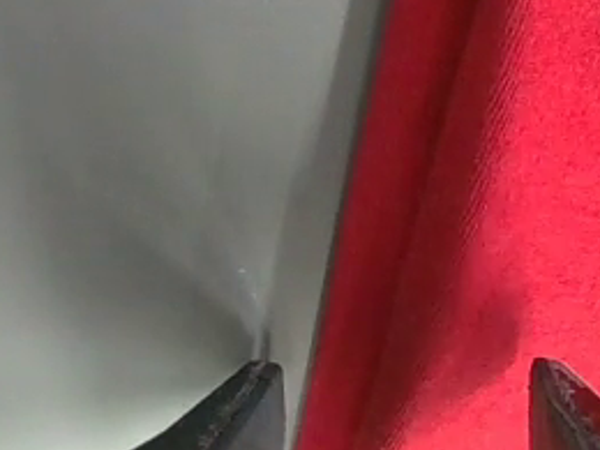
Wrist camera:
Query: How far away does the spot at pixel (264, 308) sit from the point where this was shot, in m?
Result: 0.147 m
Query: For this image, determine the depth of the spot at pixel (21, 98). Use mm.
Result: 114 mm
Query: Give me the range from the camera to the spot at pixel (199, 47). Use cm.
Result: 11.9 cm
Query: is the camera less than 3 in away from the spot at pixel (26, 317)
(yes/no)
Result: No
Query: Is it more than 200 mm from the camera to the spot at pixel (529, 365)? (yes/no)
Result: No
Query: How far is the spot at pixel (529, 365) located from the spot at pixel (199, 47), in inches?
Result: 3.2 in
